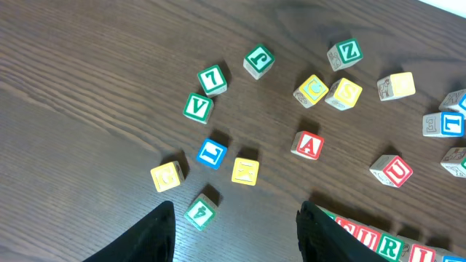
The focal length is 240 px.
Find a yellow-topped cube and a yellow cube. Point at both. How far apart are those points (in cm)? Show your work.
Yellow-topped cube: at (313, 89), depth ≈ 30.4 cm
Yellow cube: at (246, 166), depth ≈ 29.6 cm
Difference across the image ≈ 13.0 cm
Depth difference = 30.4 − 29.6 = 0.8 cm
Total distance = √(difference across the image² + depth difference²) = √(13.0² + 0.8²) = 13.0 cm
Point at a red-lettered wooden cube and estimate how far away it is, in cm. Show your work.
Location: (308, 143)
Edges: (303, 157), (311, 133)
Size in the image = √((311 − 303)² + (157 − 133)²) = 25 px
Actual size ≈ 3.1 cm
Distance = focal length × actual size / size in the image = 240 × 3.1 / 25 = 29.8 cm
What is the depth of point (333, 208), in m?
0.323
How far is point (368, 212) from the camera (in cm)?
32.4
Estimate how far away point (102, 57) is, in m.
0.334
